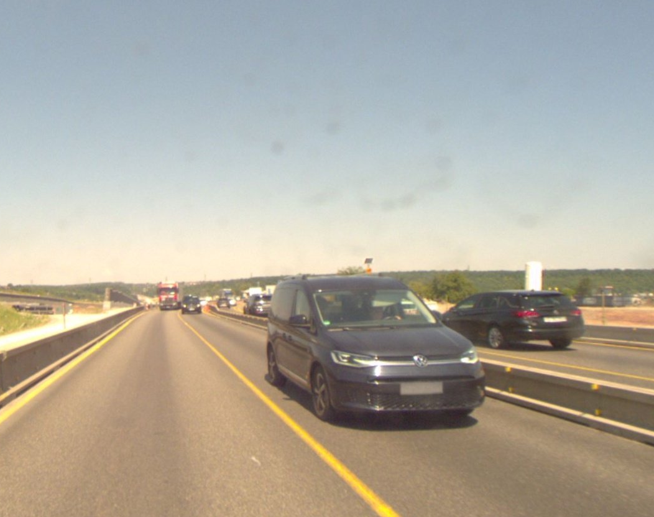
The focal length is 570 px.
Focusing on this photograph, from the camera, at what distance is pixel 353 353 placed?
310 inches

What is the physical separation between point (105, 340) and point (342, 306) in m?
14.3

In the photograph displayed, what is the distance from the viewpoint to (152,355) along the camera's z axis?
1521 cm

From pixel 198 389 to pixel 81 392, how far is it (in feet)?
6.87

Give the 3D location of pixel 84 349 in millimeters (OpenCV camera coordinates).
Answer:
(-7195, 2683, 15534)

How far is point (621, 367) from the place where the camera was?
13238mm

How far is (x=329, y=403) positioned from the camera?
28.8 feet

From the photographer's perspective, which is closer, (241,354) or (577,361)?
(577,361)

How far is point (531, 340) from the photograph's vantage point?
14.8 metres

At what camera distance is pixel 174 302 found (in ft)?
247

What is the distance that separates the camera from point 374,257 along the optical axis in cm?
3683

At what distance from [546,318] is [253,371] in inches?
272

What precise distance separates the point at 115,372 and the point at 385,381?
264 inches

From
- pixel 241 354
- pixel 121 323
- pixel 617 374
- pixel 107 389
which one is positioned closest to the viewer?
pixel 107 389

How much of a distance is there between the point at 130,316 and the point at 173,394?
1347 inches

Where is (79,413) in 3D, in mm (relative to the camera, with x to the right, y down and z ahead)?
(-3595, 2259, 7539)

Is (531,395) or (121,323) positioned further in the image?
(121,323)

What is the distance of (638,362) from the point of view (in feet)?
46.7

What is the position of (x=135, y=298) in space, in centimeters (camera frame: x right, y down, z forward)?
(-2151, 428, 6027)

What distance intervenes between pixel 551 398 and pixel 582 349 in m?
8.68

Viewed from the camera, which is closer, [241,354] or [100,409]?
[100,409]

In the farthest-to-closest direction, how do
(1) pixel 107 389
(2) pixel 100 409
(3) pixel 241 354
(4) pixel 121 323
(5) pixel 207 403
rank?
(4) pixel 121 323
(3) pixel 241 354
(1) pixel 107 389
(5) pixel 207 403
(2) pixel 100 409

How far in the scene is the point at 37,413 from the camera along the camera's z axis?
744 cm
